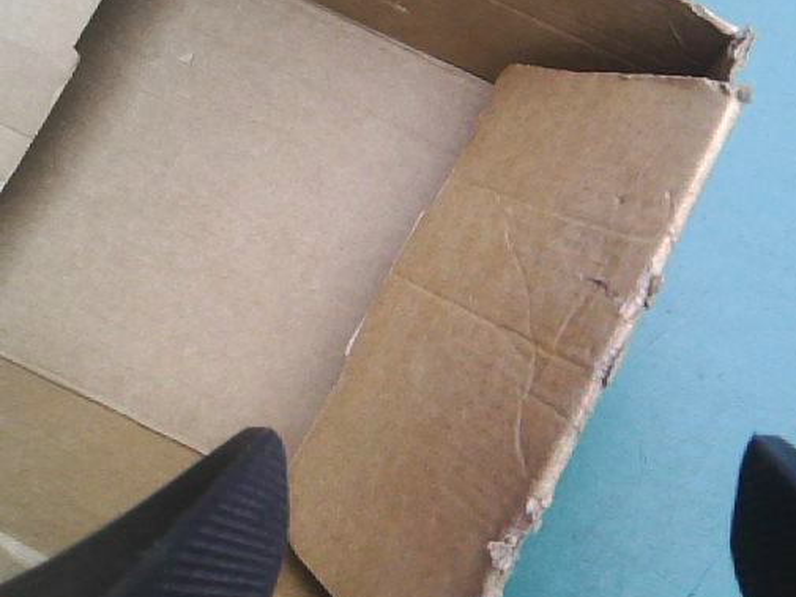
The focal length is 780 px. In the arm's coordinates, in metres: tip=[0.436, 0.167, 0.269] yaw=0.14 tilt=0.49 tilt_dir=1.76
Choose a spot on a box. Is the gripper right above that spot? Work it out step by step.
Box: pixel (352, 196)
Going straight down, the gripper lands at: (514, 421)
Gap right in the picture ≈ -0.066 m
Gap up in the picture ≈ 0.087 m
Picture right, in the arm's axes = (cos(yaw), sin(yaw)) = (cos(0.14), sin(0.14)) = (0.990, 0.140)
Picture up, in the arm's axes = (-sin(yaw), cos(yaw)) = (-0.140, 0.990)
Move = gap right × picture right + gap up × picture up = -0.066 × (0.990, 0.140) + 0.087 × (-0.140, 0.990) = (-0.078, 0.077) m
Goal = tip + move = (0.436, 0.167) + (-0.078, 0.077) = (0.358, 0.244) m
Length of the move = √((-0.078)² + 0.077²) = 0.110 m
Lined up (within 0.02 m)? 0.110 ≥ 0.02, so no
